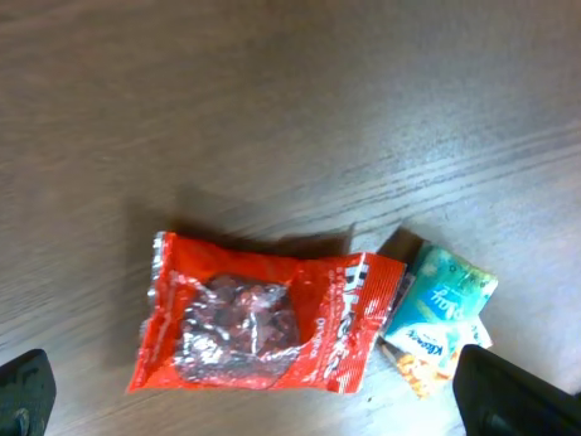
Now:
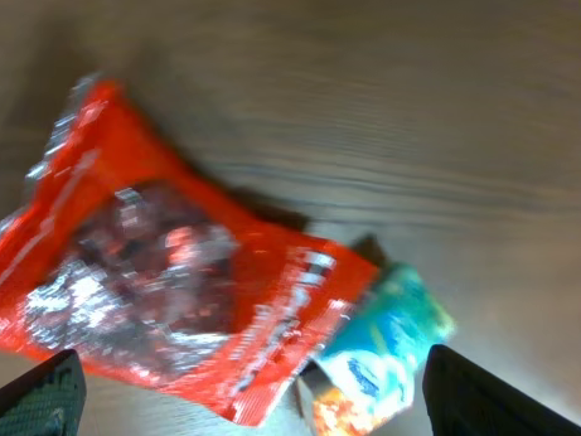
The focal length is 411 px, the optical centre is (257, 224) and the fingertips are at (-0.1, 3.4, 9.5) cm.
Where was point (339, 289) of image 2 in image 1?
[378, 287]
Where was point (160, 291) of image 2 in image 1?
[245, 332]
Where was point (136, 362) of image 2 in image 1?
[248, 376]
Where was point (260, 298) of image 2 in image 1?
[316, 313]
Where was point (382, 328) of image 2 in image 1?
[428, 303]
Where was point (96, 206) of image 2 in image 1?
[189, 299]
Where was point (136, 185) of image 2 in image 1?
[207, 282]
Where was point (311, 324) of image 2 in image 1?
[366, 315]
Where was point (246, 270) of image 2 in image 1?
[300, 299]
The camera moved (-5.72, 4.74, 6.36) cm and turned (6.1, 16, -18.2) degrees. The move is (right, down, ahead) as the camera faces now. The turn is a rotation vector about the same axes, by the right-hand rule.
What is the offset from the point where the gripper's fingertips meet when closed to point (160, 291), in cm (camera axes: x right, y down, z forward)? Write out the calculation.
Same point in image 1: (245, 332)
Lens distortion: small
With the camera's turn undone = (245, 332) rotated by (-6.1, -16, 18.2) degrees = (81, 359)
Parallax in x = 81 − 160 = -79 px
Pixels from centre = 81 − 257 = -176 px
Depth = (focal length × move right − pixels from centre × move ahead) / parallax = (411 × (-5.72) − (-176) × 6.36) / (-79) = (-2350.92 − (-1119.36)) / (-79) = -1231.56 / (-79) = 15.6 cm
Right of the camera = (x − centre x) × depth / focal length = (160 − 257) × 15.6 / 411 = -3.7 cm
Down from the camera = (y − centre y) × depth / focal length = (291 − 224) × 15.6 / 411 = 2.5 cm
Offset = (right, down, depth) − fingertips = (-3.7, 2.5, 15.6) − (-0.1, 3.4, 9.5) = (-3.6, -0.9, 6.1) cm
Between the fingers? no
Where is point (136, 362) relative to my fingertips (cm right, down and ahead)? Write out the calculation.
Same point in image 1: (248, 376)
Lens distortion: small
With the camera's turn undone = (248, 376) rotated by (-6.1, -16, 18.2) degrees = (66, 408)
Parallax in x = 66 − 136 = -70 px
Pixels from centre = 66 − 257 = -191 px
Depth = (focal length × move right − pixels from centre × move ahead) / parallax = (411 × (-5.72) − (-191) × 6.36) / (-70) = (-2350.92 − (-1214.76)) / (-70) = -1136.16 / (-70) = 16.2 cm
Right of the camera = (x − centre x) × depth / focal length = (136 − 257) × 16.2 / 411 = -4.8 cm
Down from the camera = (y − centre y) × depth / focal length = (362 − 224) × 16.2 / 411 = 5.4 cm
Offset = (right, down, depth) − fingertips = (-4.8, 5.4, 16.2) − (-0.1, 3.4, 9.5) = (-4.7, 2.0, 6.7) cm
Between the fingers? no
